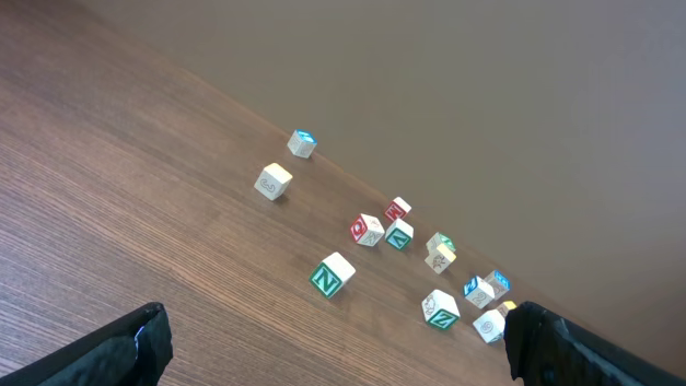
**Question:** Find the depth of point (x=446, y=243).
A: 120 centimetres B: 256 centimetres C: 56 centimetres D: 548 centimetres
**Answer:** C

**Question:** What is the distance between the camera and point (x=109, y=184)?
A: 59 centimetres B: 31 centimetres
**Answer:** B

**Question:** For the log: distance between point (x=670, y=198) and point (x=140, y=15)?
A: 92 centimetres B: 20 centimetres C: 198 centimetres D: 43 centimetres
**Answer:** A

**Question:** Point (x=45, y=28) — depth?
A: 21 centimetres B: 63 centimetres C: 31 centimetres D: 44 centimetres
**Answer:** D

